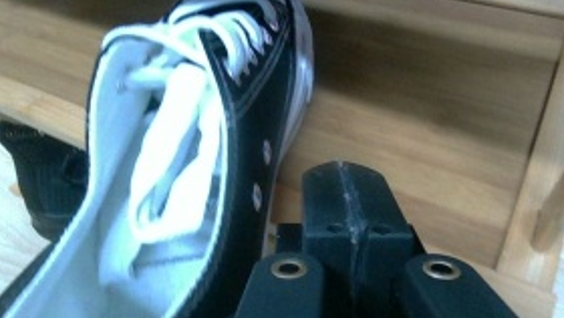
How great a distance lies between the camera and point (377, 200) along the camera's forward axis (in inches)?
3.60

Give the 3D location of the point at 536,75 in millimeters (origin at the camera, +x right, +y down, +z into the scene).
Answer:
(139, -45, 235)

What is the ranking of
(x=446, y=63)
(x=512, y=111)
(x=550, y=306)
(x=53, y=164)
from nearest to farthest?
(x=550, y=306) < (x=512, y=111) < (x=446, y=63) < (x=53, y=164)

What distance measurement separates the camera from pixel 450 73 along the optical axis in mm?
244

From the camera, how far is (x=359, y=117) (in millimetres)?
229

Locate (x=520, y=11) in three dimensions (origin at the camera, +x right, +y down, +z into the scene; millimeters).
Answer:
(151, -93, 275)

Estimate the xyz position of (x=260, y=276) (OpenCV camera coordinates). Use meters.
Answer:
(-0.003, 0.019, 0.071)

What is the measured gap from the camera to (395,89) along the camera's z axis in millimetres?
241

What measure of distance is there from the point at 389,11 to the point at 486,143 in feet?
0.411

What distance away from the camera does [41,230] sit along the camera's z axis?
15.48 inches

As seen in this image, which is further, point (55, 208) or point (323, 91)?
point (55, 208)

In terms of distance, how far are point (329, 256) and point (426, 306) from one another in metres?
0.021

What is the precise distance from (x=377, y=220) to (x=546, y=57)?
0.715 ft

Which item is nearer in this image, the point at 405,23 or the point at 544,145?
the point at 544,145

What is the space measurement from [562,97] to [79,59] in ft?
0.941

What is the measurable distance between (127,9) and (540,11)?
11.04 inches

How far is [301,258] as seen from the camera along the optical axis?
0.076 meters

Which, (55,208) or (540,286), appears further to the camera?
(55,208)

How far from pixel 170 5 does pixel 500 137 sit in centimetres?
24.4

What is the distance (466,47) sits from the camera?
25.8 cm

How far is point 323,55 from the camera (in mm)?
268

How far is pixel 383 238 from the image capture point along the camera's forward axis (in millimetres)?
78

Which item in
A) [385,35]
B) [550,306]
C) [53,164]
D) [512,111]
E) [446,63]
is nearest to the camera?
[550,306]
